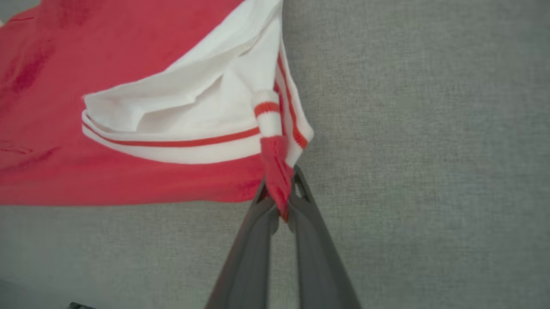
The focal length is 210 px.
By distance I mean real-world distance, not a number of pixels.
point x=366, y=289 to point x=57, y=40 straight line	327 millimetres.
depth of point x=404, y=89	127 millimetres.
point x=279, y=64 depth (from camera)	112 millimetres.
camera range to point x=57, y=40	185 millimetres.
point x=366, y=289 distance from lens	127 millimetres.
